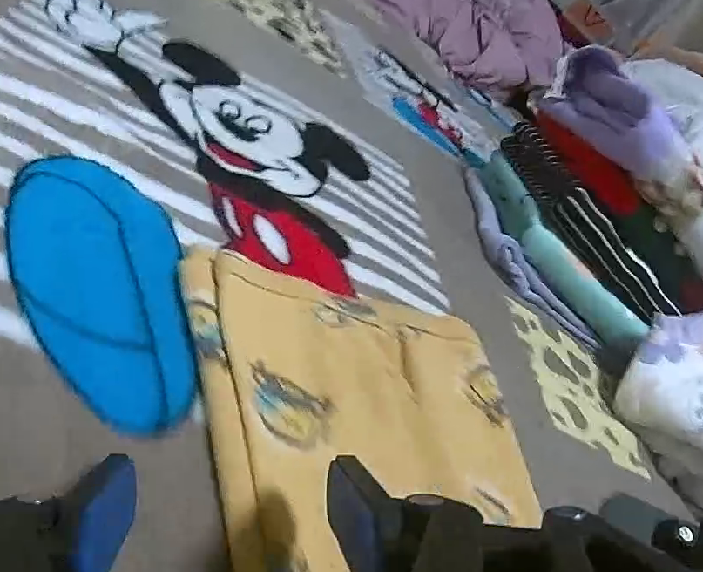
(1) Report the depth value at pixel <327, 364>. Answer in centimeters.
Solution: 23.9 cm
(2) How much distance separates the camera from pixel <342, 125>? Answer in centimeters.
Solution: 49.5 cm
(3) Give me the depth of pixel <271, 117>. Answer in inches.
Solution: 16.1 in
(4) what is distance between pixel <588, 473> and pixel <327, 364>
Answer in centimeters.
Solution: 21.9 cm
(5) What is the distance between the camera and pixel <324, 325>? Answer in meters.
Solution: 0.256 m
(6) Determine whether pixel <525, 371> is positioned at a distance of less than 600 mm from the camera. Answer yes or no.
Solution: Yes
